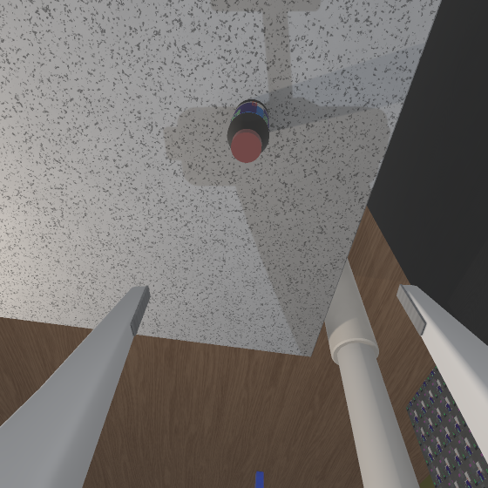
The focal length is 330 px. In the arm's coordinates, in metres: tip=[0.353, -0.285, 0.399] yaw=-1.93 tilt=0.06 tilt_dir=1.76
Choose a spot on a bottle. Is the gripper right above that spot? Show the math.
Bottle: pixel (248, 131)
Spot straight below the gripper: (269, 112)
Error right in the image ~ -0.021 m
Error up in the image ~ 0.007 m (measured parallel to the ground, though from here the point appears below the landing spot)
Image right, in the arm's axes = (cos(yaw), sin(yaw)) = (cos(-1.93), sin(-1.93)) = (-0.352, -0.936)
Image up, in the arm's axes = (-sin(yaw), cos(yaw)) = (0.936, -0.352)
Move = error right * image right + error up * image up = -0.021 * (-0.352, -0.936) + 0.007 * (0.936, -0.352) = (0.014, 0.017) m
New position = tip + move = (0.353, -0.285) + (0.014, 0.017) = (0.367, -0.268) m
Length of the move = sqrt(0.014**2 + 0.017**2) = 0.022 m
Lined up (within 0.02 m)? 0.022 >= 0.02, so no
